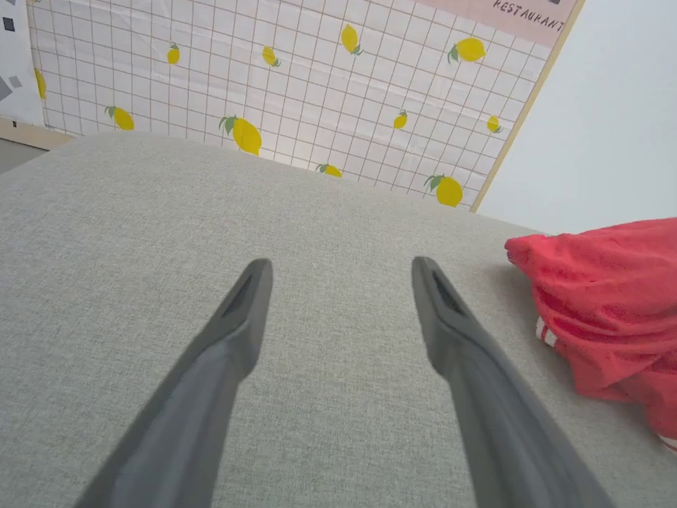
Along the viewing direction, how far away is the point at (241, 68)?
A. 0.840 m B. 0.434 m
A. 0.840 m

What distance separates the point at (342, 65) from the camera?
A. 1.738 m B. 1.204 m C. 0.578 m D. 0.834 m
D. 0.834 m

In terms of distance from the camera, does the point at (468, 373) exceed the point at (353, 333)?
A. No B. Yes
A. No

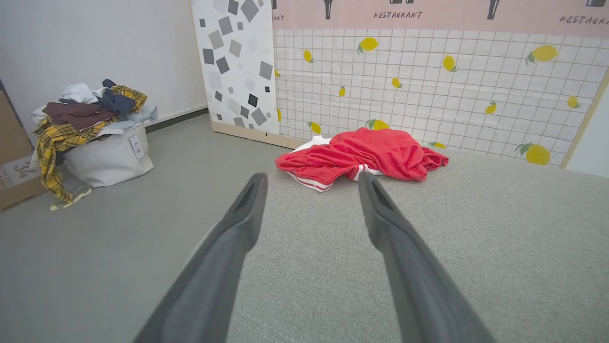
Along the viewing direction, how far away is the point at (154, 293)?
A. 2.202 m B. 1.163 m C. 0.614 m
C. 0.614 m

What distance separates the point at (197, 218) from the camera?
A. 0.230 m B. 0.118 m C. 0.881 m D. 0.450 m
C. 0.881 m

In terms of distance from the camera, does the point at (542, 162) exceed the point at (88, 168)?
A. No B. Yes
A. No

